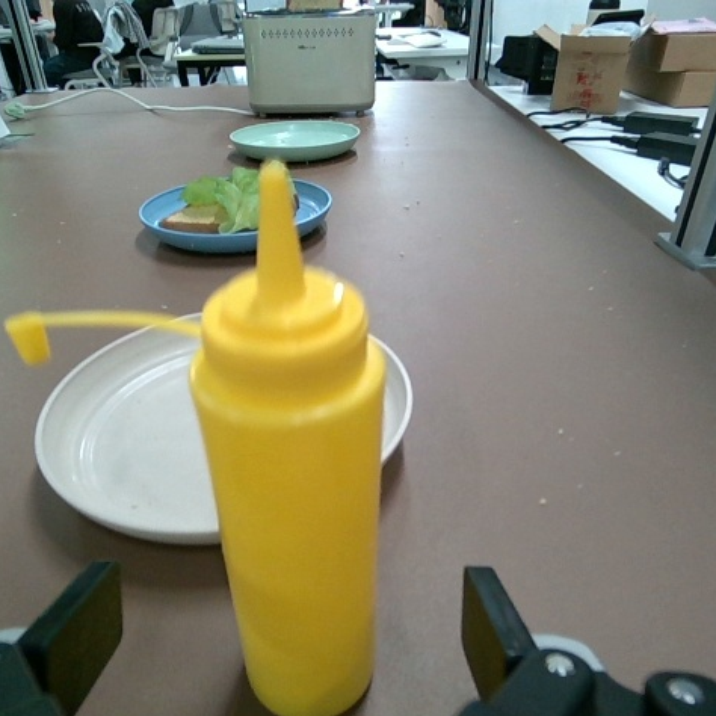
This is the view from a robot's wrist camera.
How far away does the yellow squeeze bottle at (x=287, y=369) sit from the point where this was shot? [m] Answer: 0.121 meters.
